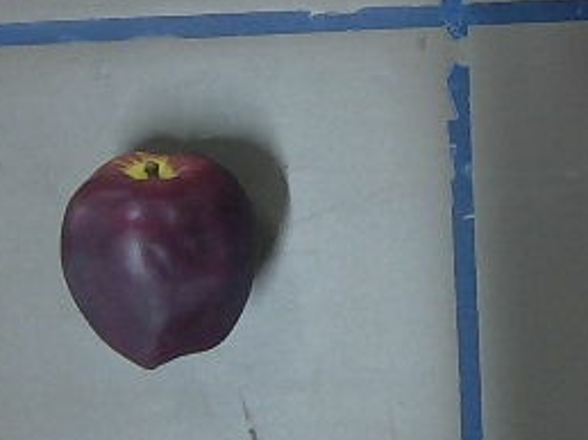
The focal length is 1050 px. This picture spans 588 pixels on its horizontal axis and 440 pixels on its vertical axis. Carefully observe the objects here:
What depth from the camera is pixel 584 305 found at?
47.4cm

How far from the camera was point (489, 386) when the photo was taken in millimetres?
489

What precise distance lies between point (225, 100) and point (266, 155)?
3.0cm

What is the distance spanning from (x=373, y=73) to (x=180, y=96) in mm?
87

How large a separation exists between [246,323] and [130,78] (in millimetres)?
124

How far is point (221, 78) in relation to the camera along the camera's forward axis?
0.473m

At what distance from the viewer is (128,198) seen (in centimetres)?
42.9

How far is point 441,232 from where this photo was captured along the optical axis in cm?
47.5

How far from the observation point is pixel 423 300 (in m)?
0.484

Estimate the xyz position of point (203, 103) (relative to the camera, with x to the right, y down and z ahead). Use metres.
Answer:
(-0.040, -0.052, 0.477)

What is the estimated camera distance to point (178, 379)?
510 mm

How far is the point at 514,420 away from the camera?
19.35 inches

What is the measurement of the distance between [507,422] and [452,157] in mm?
129

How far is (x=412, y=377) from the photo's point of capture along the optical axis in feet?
1.619

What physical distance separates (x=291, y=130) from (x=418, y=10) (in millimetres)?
78

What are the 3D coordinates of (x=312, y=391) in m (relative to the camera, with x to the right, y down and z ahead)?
(0.009, 0.080, 0.502)

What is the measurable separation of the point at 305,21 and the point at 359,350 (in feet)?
0.504

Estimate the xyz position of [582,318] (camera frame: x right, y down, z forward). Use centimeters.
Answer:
(13.2, 4.6, 47.5)
